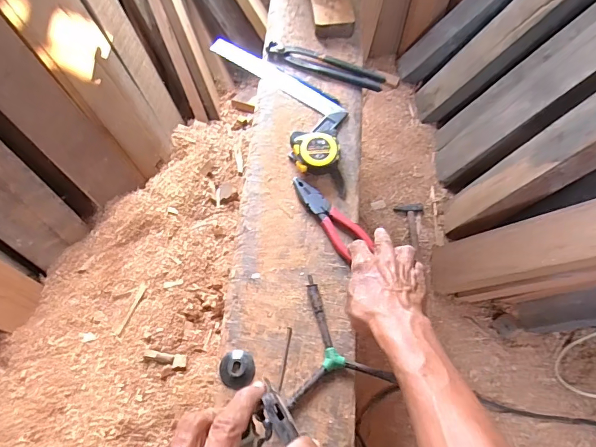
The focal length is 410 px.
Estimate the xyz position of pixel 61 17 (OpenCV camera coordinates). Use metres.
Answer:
(-0.447, -0.389, 0.772)

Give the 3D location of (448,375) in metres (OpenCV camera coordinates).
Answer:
(0.130, 0.131, 0.353)

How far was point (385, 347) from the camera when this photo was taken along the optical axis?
0.39m

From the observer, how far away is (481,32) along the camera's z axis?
1.15 meters

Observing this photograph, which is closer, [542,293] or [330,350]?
[330,350]

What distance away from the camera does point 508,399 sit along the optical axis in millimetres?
1062

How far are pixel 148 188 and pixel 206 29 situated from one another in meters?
0.59

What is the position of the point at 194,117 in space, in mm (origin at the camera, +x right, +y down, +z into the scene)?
(-302, -312, 1200)

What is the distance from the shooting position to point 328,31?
74.1cm

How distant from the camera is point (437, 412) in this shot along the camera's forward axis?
0.32 meters

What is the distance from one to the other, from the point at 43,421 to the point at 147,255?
346 mm

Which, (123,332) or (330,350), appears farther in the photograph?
(123,332)

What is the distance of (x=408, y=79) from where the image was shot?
1.41m

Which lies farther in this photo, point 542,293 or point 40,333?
point 542,293

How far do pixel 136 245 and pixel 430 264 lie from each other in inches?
31.88

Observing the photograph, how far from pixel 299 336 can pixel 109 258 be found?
21.62 inches

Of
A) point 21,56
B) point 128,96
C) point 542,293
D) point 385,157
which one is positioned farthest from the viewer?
point 385,157

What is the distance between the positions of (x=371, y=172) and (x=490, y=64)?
44.8 centimetres

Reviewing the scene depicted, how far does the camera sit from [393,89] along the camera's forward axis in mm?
1418

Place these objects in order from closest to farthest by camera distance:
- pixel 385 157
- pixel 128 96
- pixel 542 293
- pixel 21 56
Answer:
pixel 21 56, pixel 128 96, pixel 542 293, pixel 385 157

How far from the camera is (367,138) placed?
1.37 m

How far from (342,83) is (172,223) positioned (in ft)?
1.58

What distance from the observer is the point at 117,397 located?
0.70 metres
